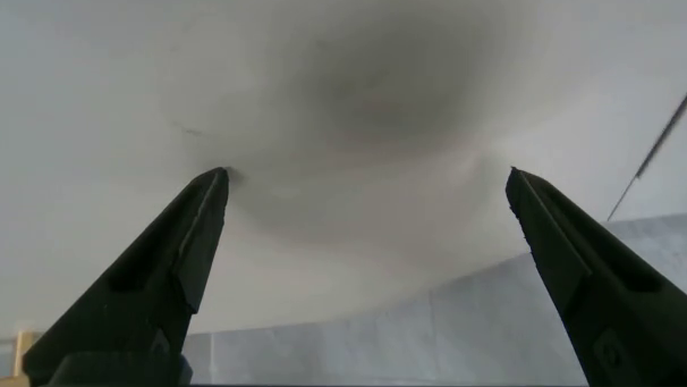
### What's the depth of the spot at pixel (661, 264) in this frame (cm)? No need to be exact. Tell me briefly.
About 50 centimeters.

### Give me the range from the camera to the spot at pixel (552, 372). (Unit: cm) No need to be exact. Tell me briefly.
That's 56 centimeters.

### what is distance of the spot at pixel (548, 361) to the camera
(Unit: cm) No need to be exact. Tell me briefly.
I'd say 57 centimeters.

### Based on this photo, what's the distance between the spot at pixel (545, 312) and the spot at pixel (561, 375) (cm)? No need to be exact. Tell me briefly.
Straight line: 9 centimeters.

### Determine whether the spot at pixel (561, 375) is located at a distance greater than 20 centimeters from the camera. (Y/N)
Y

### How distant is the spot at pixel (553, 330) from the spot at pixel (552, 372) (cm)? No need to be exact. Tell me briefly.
Straight line: 6 centimeters.

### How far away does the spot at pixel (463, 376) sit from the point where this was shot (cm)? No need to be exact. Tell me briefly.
Looks like 62 centimeters.

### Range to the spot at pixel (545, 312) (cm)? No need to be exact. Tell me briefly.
That's 58 centimeters.

